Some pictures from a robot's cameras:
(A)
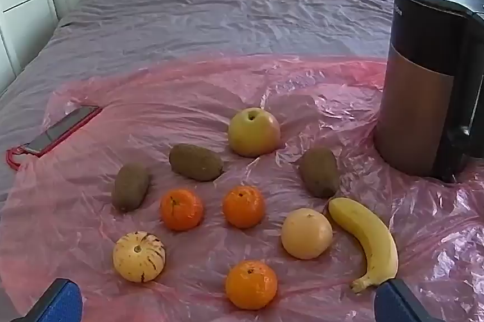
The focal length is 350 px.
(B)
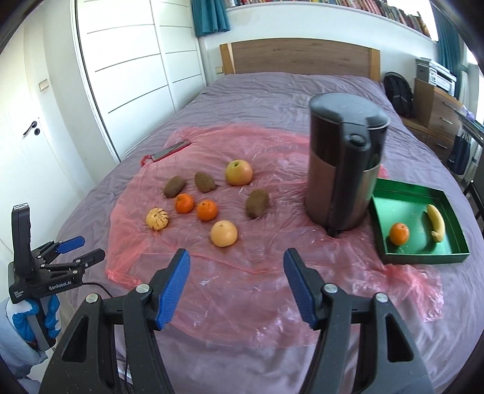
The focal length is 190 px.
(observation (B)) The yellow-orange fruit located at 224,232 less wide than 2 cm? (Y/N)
N
